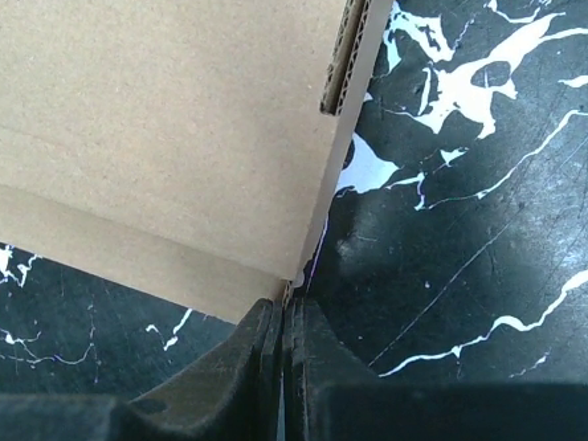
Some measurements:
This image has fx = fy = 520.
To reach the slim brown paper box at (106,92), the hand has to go left.
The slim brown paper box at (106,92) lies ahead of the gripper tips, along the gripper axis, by 3.6 centimeters.
